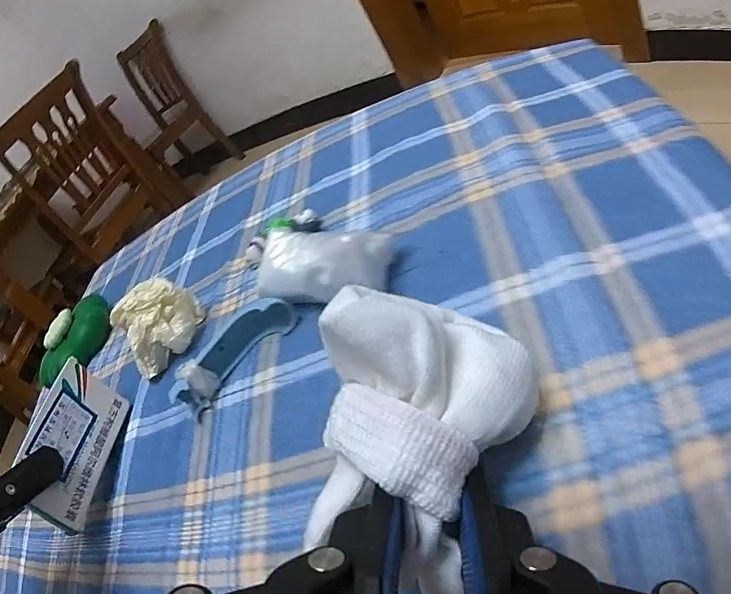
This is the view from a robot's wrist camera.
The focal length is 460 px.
The camera's distance to the spot at [253, 322] is greater than its distance to the spot at [679, 392] by 0.11 m.
The actual distance between the spot at [217, 92] and the spot at [709, 399] is close to 2.42 m.
The picture puts the spot at [709, 399] at a depth of 0.10 m.
